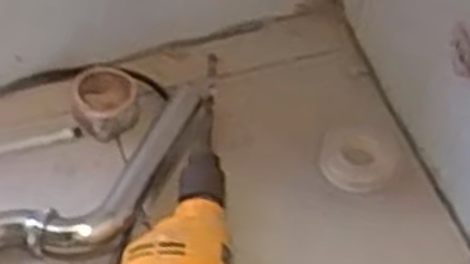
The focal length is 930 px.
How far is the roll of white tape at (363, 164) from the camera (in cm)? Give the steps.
Edge pixels: (318, 160), (399, 160)
True span ≈ 7.6 cm
Apparent span = 399 - 318 = 81 px
Distance from the camera = focal length × true span / apparent span = 930 × 7.6 / 81 = 87.3 cm
